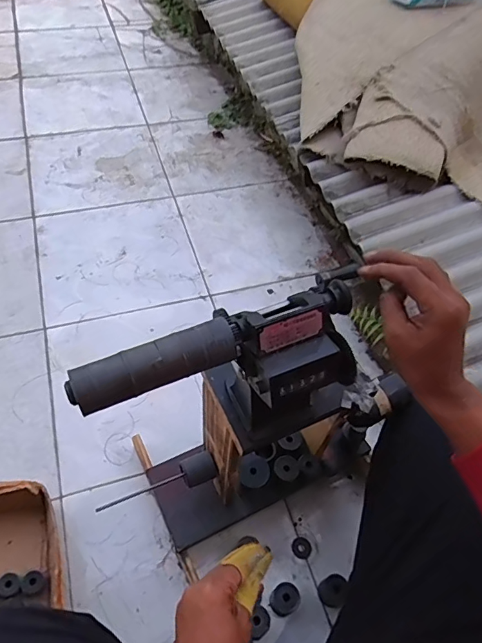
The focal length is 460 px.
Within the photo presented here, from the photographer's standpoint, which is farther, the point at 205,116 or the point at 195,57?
the point at 195,57

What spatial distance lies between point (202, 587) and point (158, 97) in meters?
1.722

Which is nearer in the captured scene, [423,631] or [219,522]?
[423,631]

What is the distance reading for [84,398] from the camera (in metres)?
0.387

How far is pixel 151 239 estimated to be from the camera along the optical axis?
50.74 inches

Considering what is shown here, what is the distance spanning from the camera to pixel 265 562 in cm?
51.7

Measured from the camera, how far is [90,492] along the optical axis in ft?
2.890

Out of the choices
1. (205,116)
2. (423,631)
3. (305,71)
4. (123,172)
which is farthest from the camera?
(205,116)

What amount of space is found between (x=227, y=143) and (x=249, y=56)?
0.956 ft

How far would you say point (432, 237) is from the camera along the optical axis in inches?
41.47

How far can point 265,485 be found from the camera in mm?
804

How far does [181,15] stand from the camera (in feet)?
6.854

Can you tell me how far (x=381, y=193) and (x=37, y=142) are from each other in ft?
3.703

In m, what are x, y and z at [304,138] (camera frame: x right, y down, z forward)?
(0.167, -0.480, 1.217)

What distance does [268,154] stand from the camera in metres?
1.555

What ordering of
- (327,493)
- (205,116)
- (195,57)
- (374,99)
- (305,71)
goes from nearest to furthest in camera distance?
(327,493)
(374,99)
(305,71)
(205,116)
(195,57)

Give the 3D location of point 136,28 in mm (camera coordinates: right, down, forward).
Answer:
(-463, -1304, 2063)

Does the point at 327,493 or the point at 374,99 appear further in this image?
the point at 374,99

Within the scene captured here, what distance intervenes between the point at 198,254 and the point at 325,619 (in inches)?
34.71

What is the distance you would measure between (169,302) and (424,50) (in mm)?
902

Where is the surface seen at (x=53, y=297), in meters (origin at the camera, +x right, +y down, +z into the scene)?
(-0.463, -0.058, 1.143)

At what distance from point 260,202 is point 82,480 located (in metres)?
0.923

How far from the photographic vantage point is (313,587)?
811 millimetres
